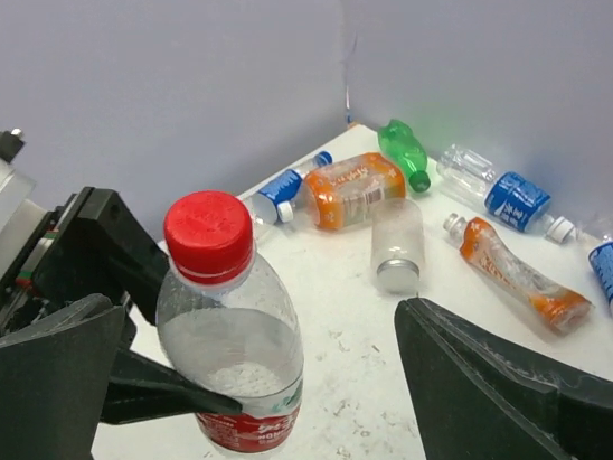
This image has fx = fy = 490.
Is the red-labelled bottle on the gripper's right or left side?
Left.

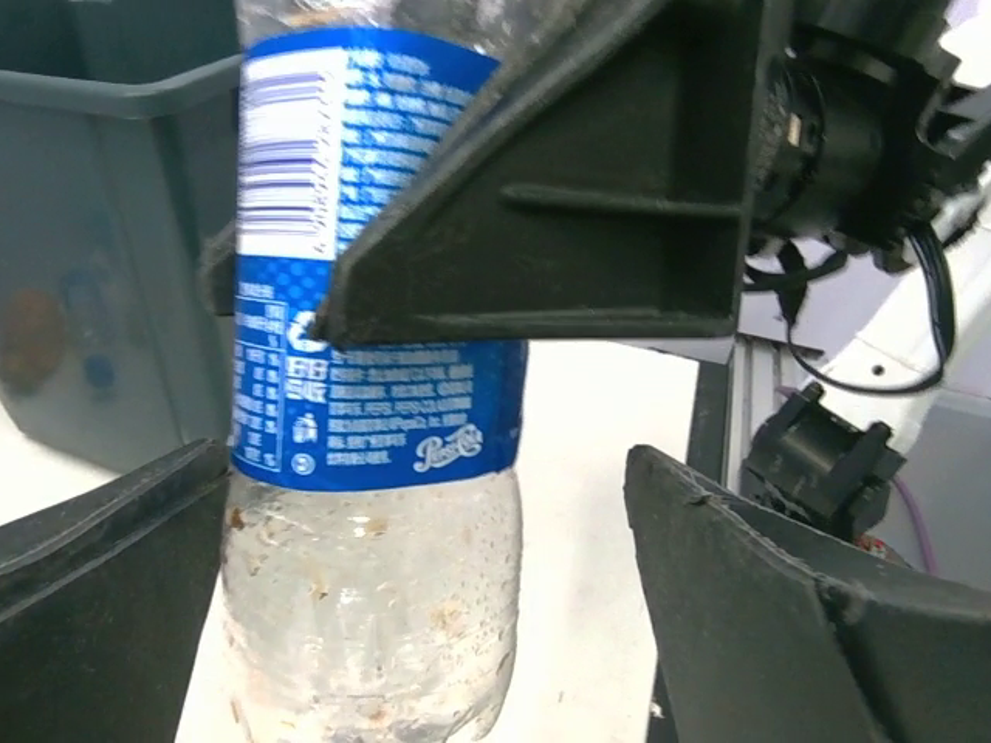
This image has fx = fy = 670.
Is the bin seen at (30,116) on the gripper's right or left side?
Left.

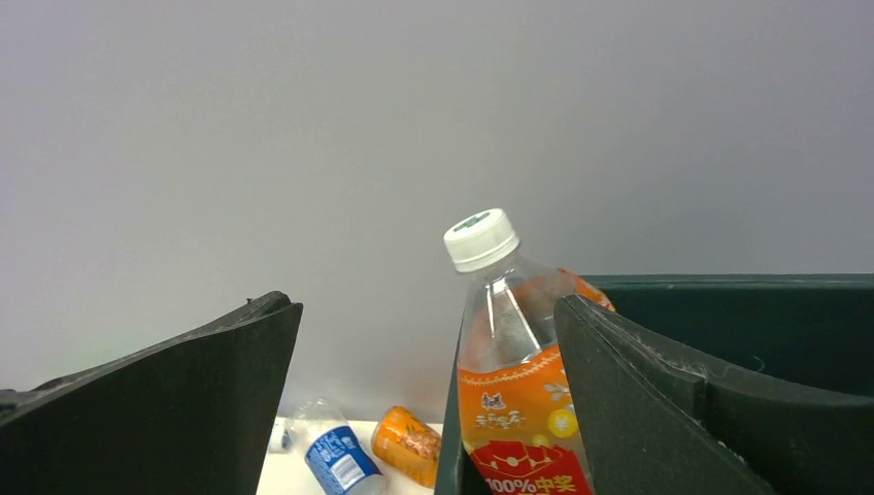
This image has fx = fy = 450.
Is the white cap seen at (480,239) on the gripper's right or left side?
Right.

